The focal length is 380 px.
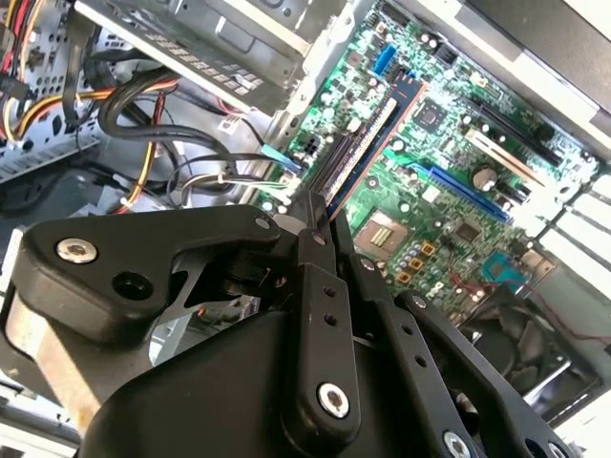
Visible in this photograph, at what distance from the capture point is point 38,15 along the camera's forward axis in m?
0.192

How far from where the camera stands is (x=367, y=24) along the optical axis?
283mm

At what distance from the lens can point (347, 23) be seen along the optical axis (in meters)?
0.159

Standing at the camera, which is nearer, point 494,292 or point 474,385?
point 474,385

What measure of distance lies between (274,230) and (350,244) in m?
0.037

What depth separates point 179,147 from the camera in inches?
12.58

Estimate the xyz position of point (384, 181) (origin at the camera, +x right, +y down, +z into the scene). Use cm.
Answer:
(7.1, -4.1, 33.6)

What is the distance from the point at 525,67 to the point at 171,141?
24.6 cm

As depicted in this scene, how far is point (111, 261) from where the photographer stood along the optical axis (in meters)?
0.070

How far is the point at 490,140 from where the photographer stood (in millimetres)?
305

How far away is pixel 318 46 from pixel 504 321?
0.262 metres

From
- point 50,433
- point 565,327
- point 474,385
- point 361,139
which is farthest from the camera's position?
point 565,327

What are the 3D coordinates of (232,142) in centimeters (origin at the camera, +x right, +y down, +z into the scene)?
(-6.3, -7.5, 33.1)

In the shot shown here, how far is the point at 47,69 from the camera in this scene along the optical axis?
226 millimetres

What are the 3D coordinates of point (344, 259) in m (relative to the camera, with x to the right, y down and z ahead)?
(0.013, 0.011, 0.128)

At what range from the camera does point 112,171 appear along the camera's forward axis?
1.033 ft

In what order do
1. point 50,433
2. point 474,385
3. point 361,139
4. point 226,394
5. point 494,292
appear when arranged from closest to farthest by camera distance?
1. point 226,394
2. point 474,385
3. point 361,139
4. point 50,433
5. point 494,292

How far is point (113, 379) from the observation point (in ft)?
0.205

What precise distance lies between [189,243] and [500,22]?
14.5cm

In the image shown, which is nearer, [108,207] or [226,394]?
[226,394]

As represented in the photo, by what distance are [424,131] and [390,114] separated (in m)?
0.200

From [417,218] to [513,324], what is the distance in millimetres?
117

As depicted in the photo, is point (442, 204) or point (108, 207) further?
point (442, 204)
